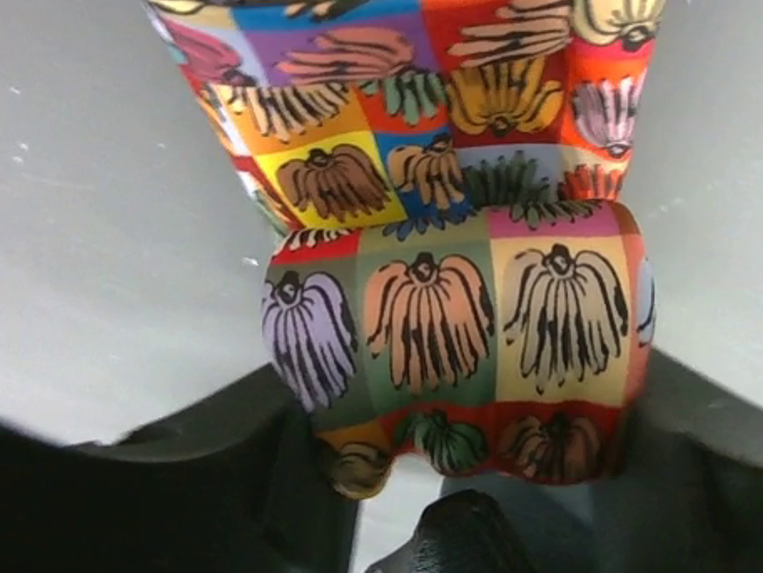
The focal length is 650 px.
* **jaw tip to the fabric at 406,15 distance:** 3.6 in.
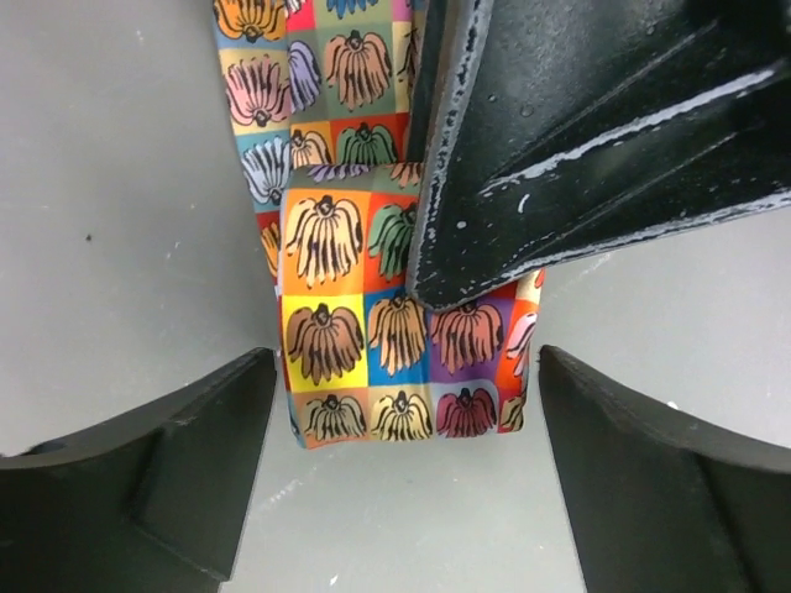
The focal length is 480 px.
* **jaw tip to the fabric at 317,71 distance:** 3.4 in.
